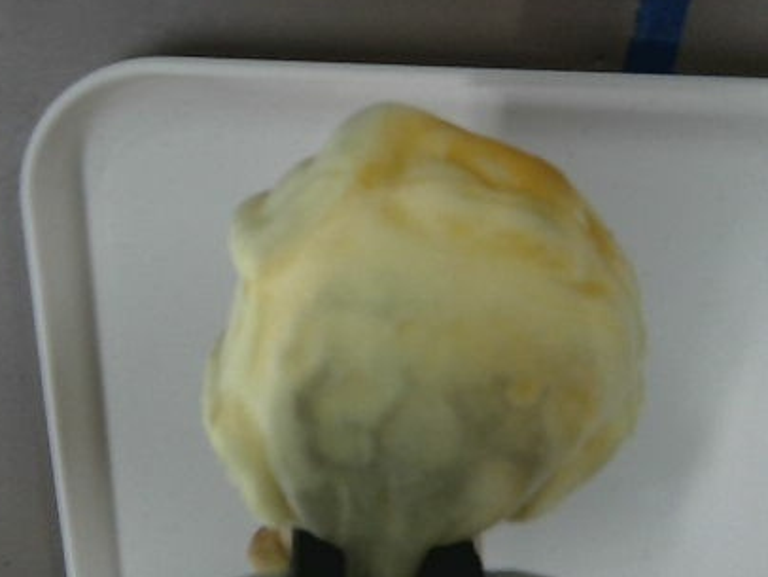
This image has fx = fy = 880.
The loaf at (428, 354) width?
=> The loaf at (428, 354): about 7.6 centimeters.
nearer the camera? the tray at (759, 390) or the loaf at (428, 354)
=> The loaf, I think.
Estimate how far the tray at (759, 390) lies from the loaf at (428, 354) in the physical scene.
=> roughly 11.7 centimeters
